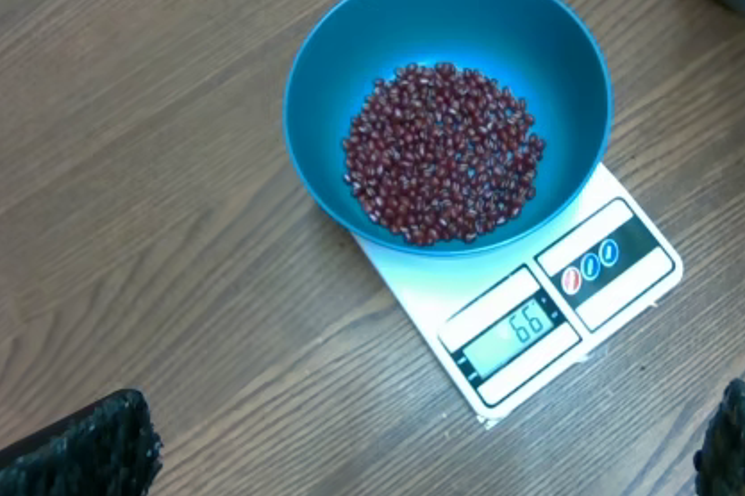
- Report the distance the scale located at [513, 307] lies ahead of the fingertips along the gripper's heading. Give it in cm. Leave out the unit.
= 21.3
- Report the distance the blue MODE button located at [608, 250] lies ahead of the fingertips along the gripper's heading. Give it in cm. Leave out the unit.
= 23.5
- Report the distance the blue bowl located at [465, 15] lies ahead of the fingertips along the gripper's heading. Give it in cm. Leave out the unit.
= 29.3
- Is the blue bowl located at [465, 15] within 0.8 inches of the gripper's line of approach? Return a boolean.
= False
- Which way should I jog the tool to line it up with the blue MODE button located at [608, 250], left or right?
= right
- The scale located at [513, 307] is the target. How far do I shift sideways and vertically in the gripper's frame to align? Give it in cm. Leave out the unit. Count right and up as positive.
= 4.4, -12.4
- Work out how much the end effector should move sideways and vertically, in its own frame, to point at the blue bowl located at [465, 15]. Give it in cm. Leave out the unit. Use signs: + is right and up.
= 1.6, 2.9
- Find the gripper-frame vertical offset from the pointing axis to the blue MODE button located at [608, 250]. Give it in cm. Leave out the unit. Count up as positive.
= -9.8
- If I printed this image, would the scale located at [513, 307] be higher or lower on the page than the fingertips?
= Higher
